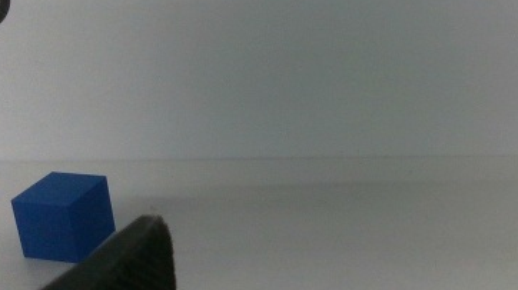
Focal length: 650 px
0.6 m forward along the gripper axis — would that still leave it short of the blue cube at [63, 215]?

No.

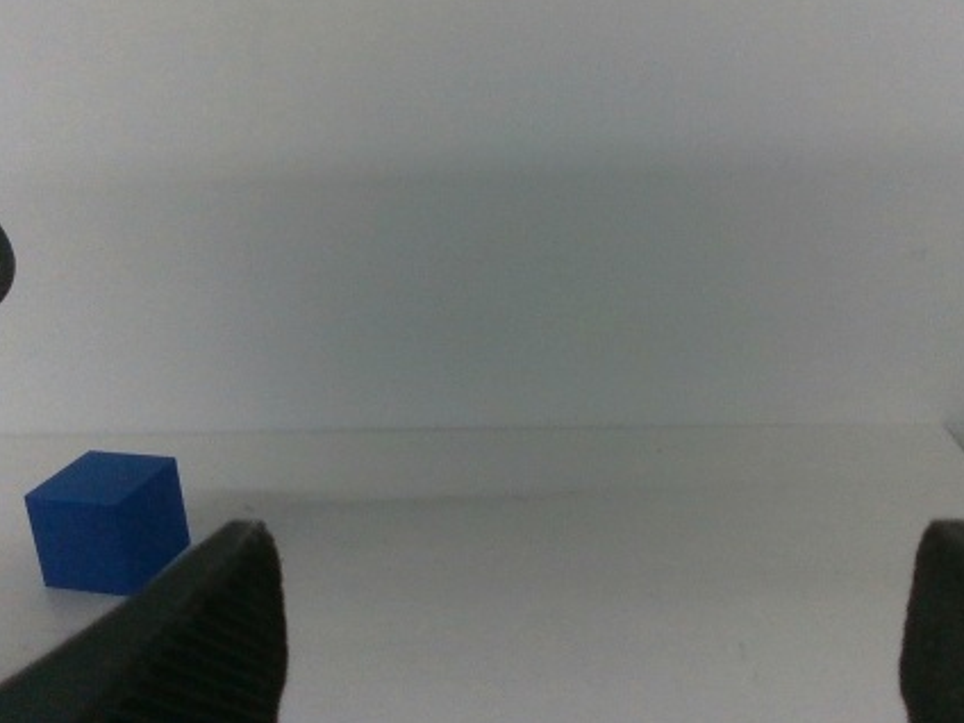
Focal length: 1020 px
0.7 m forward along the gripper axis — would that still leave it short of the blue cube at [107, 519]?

No.

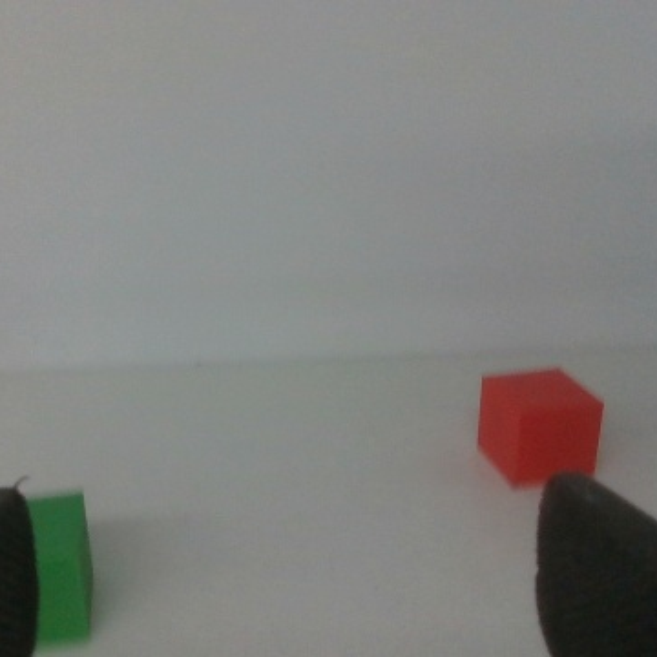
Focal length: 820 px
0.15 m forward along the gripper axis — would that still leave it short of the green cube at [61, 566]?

Yes.

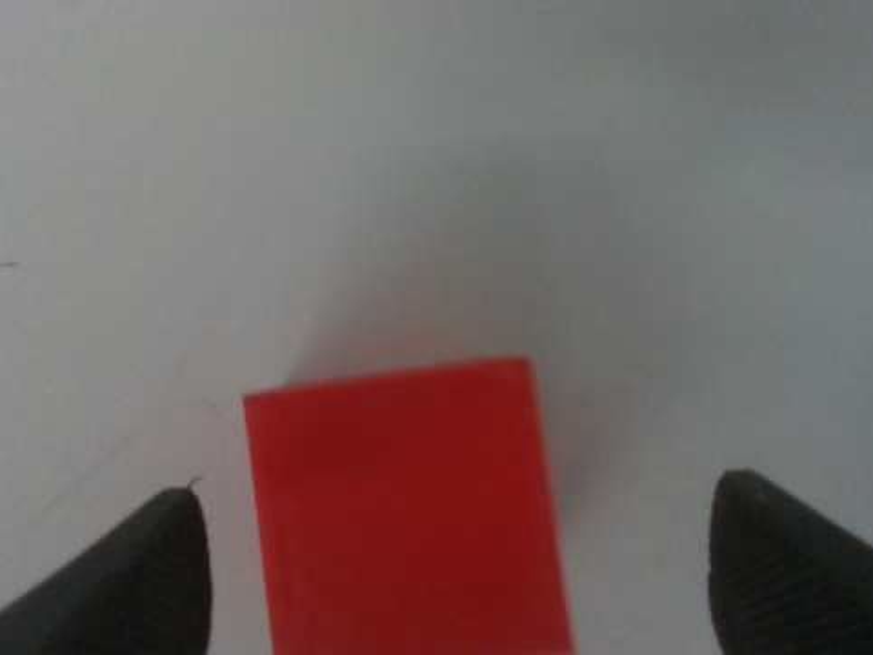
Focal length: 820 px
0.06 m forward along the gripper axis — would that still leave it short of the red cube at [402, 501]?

No.

